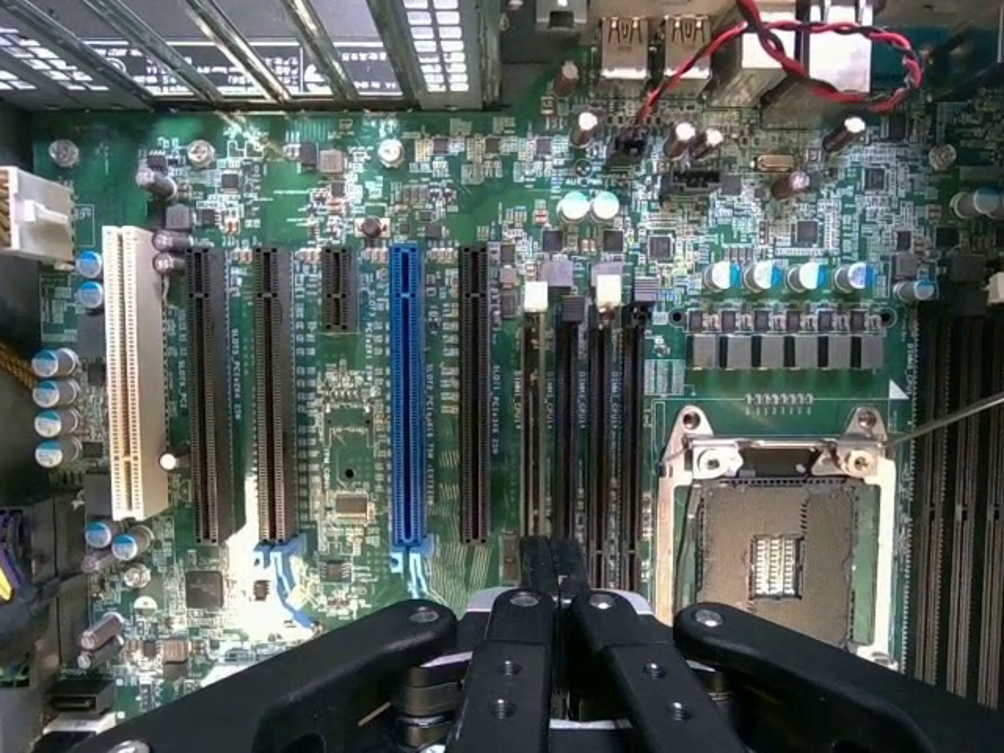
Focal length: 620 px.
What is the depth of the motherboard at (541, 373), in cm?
19.3
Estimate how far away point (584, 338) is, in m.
0.193
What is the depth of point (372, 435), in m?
0.196
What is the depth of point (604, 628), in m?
0.102
